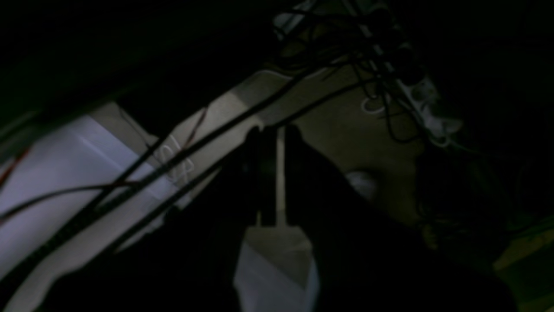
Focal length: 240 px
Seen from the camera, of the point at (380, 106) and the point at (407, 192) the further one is the point at (407, 192).
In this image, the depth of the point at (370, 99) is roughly 0.685 m.
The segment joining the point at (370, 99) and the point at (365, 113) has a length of 0.047 m.
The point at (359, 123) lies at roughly 0.738 m from the camera.
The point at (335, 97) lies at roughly 0.714 m from the camera.
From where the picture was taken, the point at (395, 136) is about 0.725 m away.
